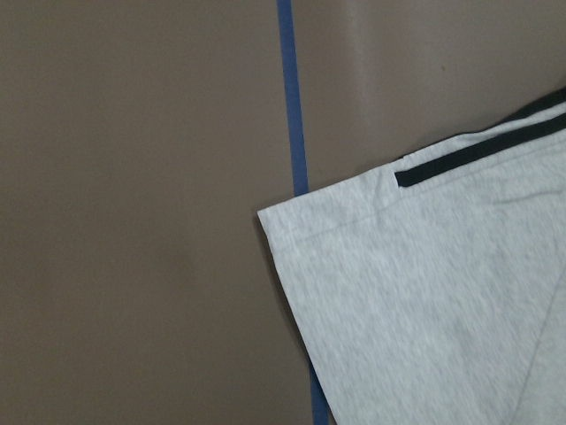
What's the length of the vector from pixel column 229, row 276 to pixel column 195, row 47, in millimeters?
152 mm.
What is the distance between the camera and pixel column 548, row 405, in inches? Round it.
11 in.
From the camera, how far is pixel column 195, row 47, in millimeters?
273 mm.
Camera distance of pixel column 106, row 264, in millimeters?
243 mm.
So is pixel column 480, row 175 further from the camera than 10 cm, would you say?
Yes.
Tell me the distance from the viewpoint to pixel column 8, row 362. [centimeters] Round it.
23 cm.
